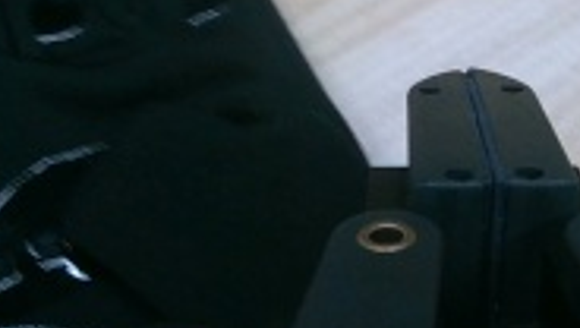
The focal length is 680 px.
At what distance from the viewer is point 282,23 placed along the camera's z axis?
163mm

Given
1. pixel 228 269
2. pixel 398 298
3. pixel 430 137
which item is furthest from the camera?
pixel 228 269

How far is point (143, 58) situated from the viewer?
155mm

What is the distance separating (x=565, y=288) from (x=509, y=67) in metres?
0.094

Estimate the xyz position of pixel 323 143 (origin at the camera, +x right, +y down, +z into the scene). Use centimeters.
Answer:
(0.7, -0.4, 13.9)

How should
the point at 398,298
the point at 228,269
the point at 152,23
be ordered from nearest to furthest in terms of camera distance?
the point at 398,298, the point at 228,269, the point at 152,23

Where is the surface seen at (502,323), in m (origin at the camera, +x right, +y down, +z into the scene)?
(0.028, 0.021, 0.086)

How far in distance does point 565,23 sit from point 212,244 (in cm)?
10.0

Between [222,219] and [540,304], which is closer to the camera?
[540,304]

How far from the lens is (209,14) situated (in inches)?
6.23

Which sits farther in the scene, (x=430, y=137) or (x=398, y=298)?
(x=430, y=137)

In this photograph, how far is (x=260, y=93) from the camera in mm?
149

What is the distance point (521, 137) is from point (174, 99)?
83 mm

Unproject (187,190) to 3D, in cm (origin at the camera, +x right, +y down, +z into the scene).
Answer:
(-1.8, 0.5, 13.2)

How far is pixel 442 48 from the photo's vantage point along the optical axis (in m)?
0.161

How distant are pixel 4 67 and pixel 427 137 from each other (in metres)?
0.101

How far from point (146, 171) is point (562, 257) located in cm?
8.8

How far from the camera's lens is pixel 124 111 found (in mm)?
151

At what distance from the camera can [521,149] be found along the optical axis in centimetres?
8.8

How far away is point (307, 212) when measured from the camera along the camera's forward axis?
0.414ft

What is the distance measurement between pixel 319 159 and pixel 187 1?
52 mm

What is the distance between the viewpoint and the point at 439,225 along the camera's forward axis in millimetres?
84
